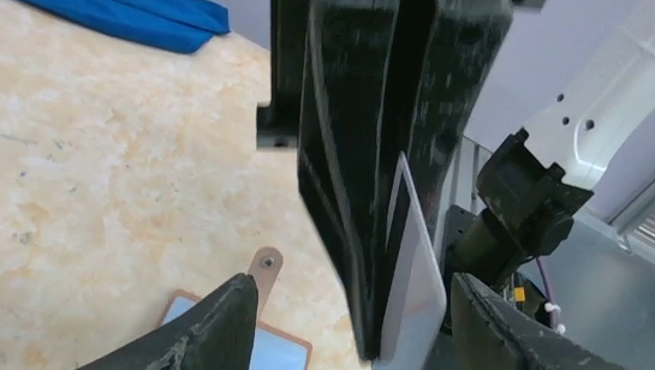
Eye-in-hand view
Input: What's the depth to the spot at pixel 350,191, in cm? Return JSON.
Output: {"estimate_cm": 15.7}
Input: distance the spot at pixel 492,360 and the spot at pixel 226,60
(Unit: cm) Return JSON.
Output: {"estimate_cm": 59.8}
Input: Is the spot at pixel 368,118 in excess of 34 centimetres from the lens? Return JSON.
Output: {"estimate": false}
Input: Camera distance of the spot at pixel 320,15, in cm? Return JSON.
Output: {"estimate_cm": 13.2}
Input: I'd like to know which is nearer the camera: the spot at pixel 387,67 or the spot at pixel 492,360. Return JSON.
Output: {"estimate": "spot at pixel 492,360"}
